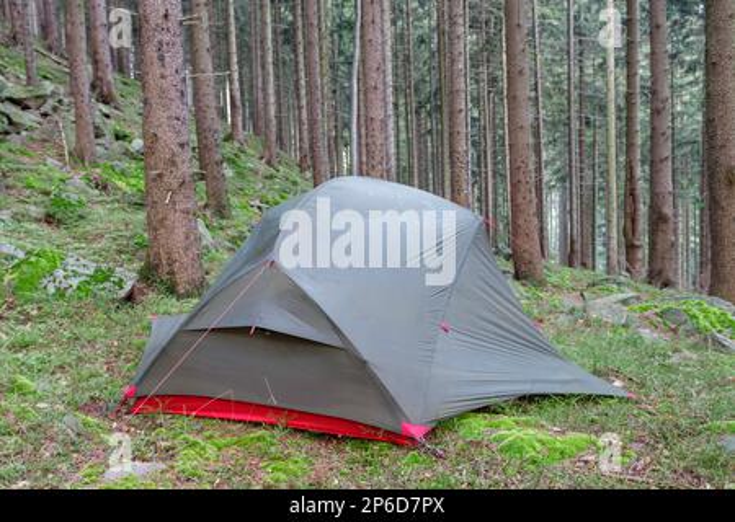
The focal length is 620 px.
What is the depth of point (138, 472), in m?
3.98
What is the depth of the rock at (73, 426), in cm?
448.2
